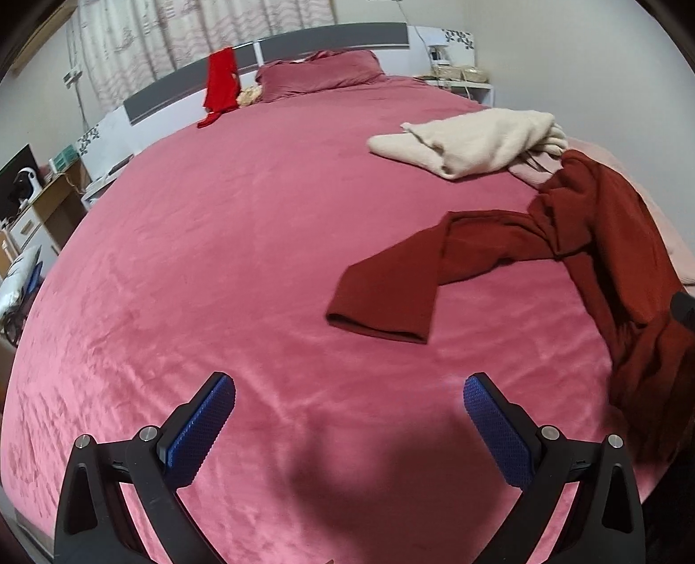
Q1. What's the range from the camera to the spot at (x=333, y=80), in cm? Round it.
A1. ~108cm

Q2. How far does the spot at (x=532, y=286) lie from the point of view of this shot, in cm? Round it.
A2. ~24cm

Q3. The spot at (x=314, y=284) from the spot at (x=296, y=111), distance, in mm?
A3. ~809mm

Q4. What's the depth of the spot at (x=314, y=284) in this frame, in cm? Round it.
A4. ~28cm

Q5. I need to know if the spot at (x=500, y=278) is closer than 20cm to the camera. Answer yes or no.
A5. no

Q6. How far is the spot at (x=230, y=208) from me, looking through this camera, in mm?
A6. ~405mm

